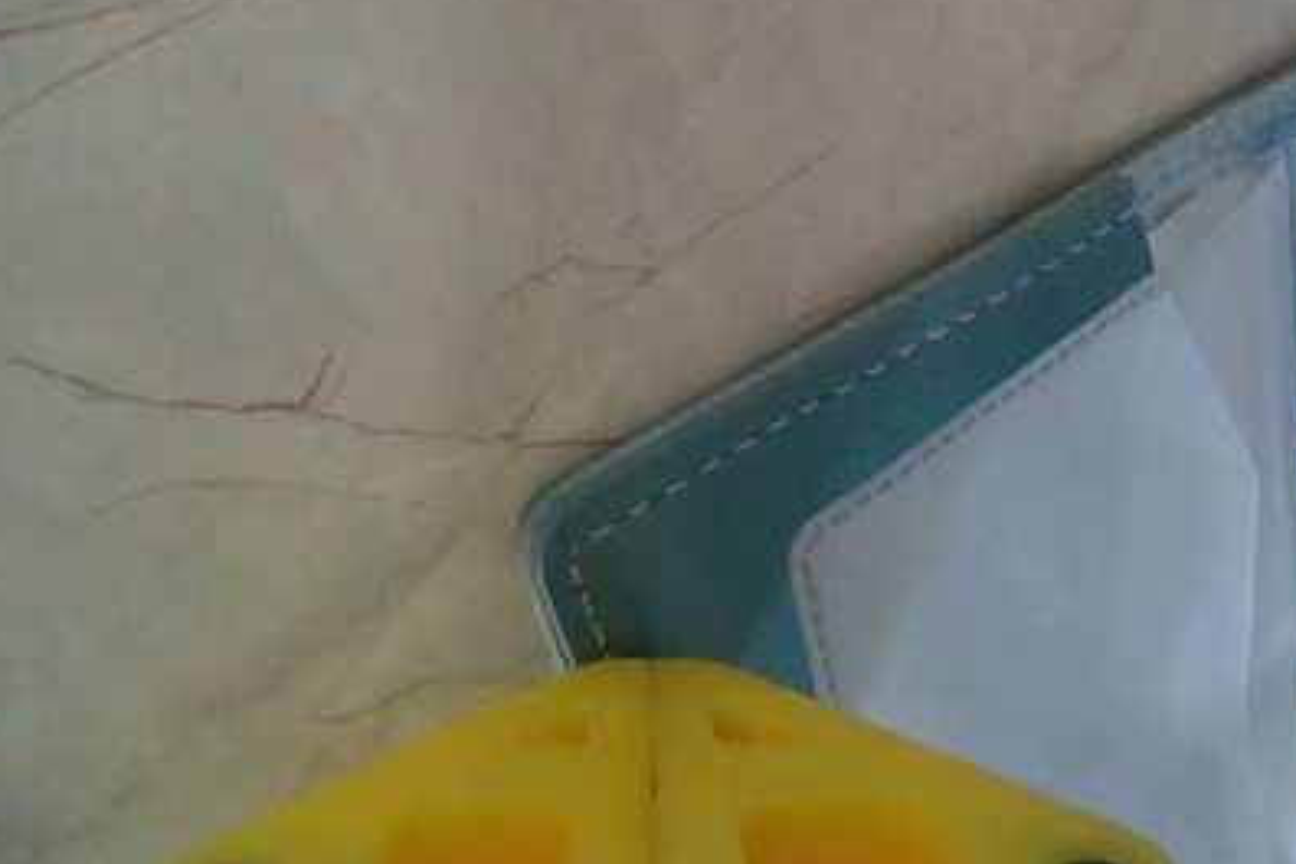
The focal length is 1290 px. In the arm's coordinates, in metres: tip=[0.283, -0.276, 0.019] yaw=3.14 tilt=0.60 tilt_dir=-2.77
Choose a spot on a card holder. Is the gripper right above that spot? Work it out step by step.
Card holder: at (1238, 502)
Going straight down, the gripper lands at: (626, 703)
Error right in the image ≈ 0.067 m
Error up in the image ≈ 0.001 m
Image right, in the arm's axes = (cos(yaw), sin(yaw)) = (cos(3.14), sin(3.14)) = (-1.000, 0.002)
Image up, in the arm's axes = (-sin(yaw), cos(yaw)) = (-0.002, -1.000)
Move = error right × image right + error up × image up = 0.067 × (-1.000, 0.002) + 0.001 × (-0.002, -1.000) = (-0.067, -0.001) m
Goal = tip + move = (0.283, -0.276) + (-0.067, -0.001) = (0.216, -0.277) m
Length of the move = √((-0.067)² + (-0.001)²) = 0.067 m
Lined up (within 0.02 m)? 0.067 ≥ 0.02, so no
